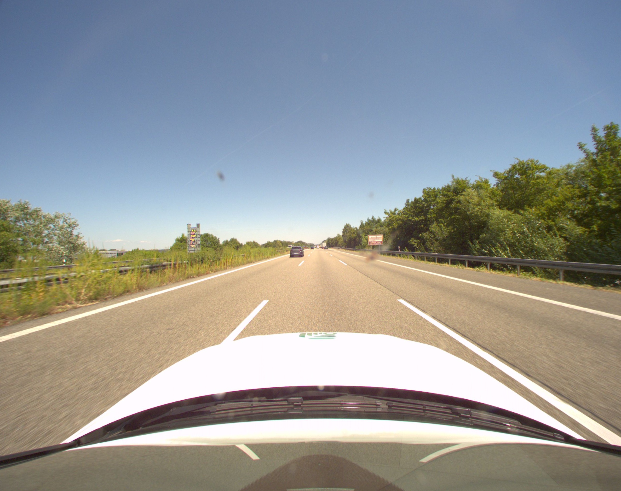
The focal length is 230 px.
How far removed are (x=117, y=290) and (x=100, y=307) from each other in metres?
1.92

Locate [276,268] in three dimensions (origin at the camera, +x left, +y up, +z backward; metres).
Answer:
(2.61, -1.67, -15.99)

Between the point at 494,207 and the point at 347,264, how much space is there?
39.3ft

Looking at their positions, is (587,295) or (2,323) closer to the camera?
(2,323)

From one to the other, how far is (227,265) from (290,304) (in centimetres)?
1272

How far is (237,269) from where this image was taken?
16.0 meters

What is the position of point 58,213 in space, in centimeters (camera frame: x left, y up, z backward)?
(3746, 445, -3397)

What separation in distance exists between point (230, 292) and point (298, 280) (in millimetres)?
3270

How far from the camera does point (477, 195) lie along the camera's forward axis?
1823 centimetres

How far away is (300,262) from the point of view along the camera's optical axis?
71.2 feet

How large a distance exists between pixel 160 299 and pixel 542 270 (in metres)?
20.2

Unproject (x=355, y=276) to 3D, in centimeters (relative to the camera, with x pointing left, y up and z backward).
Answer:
(-198, -156, -1121)

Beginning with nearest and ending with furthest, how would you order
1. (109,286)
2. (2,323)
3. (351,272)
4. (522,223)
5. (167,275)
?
(2,323) < (109,286) < (167,275) < (351,272) < (522,223)

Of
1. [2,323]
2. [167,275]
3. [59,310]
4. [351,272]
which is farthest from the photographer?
[351,272]

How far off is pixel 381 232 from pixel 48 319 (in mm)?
50778

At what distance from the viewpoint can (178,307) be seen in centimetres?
594

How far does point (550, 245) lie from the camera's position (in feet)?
42.8

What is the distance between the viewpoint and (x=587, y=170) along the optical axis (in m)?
15.4

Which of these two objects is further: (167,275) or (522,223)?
(522,223)

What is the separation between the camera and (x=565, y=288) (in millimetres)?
7642

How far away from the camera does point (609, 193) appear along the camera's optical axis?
36.6 feet

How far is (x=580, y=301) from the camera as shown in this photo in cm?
599

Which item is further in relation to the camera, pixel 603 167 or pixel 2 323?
pixel 603 167
